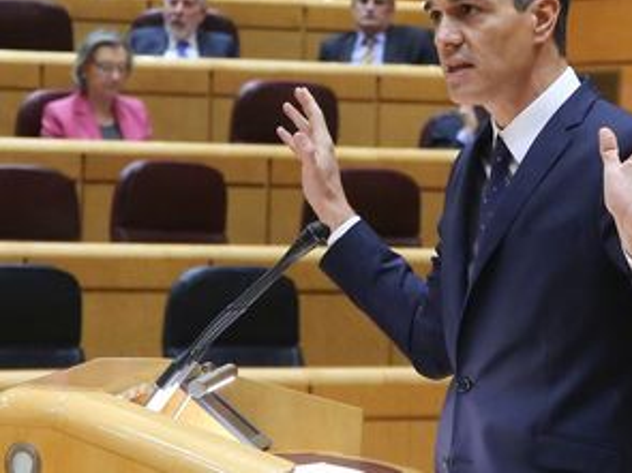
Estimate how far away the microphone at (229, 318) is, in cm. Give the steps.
Opposite edges: (322, 223), (145, 406)
Real span across the line of sight ≈ 20.1 cm
Span in the image = sqrt((322 - 145)^2 + (406 - 223)^2) = 255 px
Focal length ≈ 3980 px
Distance from the camera = focal length * real span / span in the image = 3980 * 20.1 / 255 = 313.7 cm
